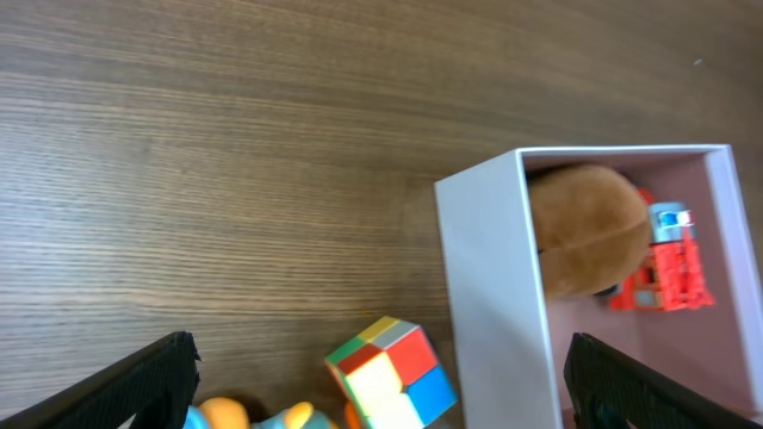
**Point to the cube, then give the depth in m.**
(391, 370), 0.21 meters

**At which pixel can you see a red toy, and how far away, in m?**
(668, 262), 0.27 meters

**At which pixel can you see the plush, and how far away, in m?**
(584, 232), 0.23 meters

